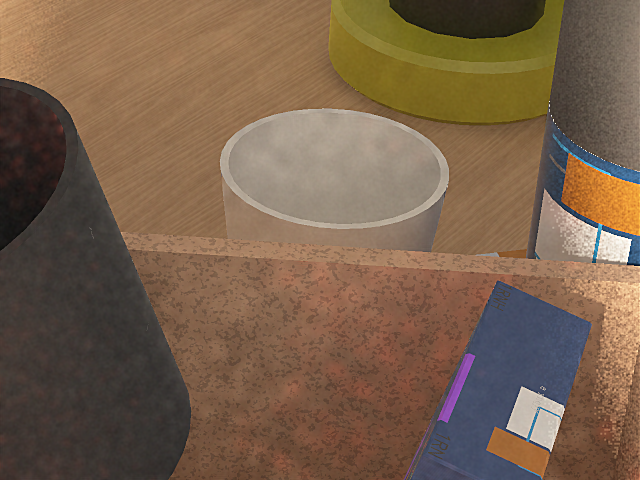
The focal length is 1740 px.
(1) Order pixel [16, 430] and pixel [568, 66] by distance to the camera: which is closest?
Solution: pixel [16, 430]
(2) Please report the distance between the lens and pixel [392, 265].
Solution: 21.1 in
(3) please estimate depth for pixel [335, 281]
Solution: 21.3 in
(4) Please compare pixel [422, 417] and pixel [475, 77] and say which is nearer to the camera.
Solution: pixel [422, 417]
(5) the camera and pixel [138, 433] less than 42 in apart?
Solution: yep
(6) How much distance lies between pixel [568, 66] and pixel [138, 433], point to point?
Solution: 7.2 in
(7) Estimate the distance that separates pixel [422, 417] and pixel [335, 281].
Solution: 2.4 in
